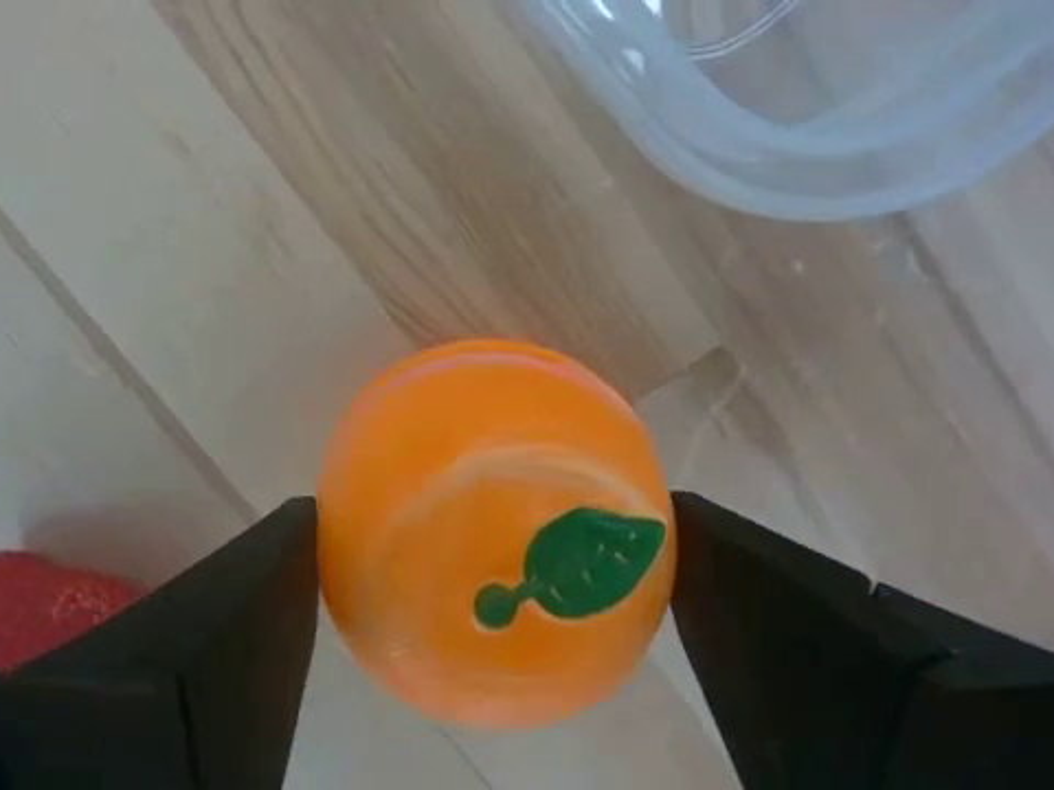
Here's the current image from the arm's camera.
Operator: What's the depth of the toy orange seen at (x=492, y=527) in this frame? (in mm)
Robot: 87 mm.
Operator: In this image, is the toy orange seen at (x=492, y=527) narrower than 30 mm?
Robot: No.
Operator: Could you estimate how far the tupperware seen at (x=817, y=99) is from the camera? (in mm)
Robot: 113 mm.
